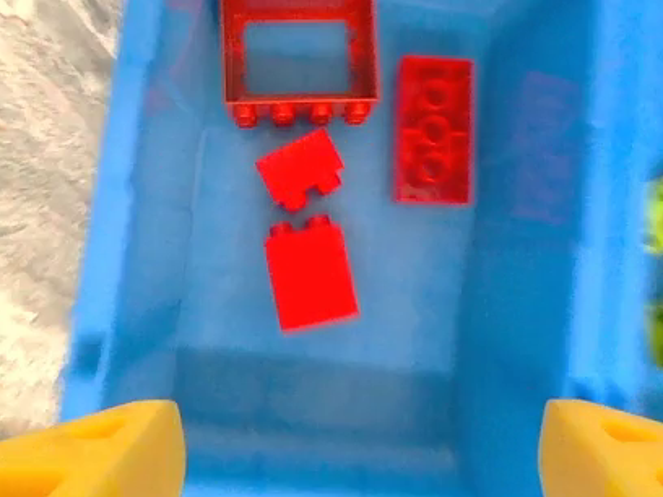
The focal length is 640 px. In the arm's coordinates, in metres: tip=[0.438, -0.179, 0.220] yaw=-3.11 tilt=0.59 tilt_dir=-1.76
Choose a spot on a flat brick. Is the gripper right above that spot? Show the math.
Flat brick: at (433, 127)
Going straight down, the gripper lands at: (300, 330)
Error right in the image ≈ 0.057 m
Error up in the image ≈ 0.088 m
Image right, in the arm's axes = (cos(yaw), sin(yaw)) = (cos(-3.11), sin(-3.11)) = (-1.000, -0.032)
Image up, in the arm's axes = (-sin(yaw), cos(yaw)) = (0.032, -1.000)
Move = error right × image right + error up × image up = 0.057 × (-1.000, -0.032) + 0.088 × (0.032, -1.000) = (-0.054, -0.090) m
Target = tip + move = (0.438, -0.179) + (-0.054, -0.090) = (0.384, -0.269) m
Length of the move = √((-0.054)² + (-0.090)²) = 0.105 m
Lined up (within 0.02 m)? 0.105 ≥ 0.02, so no
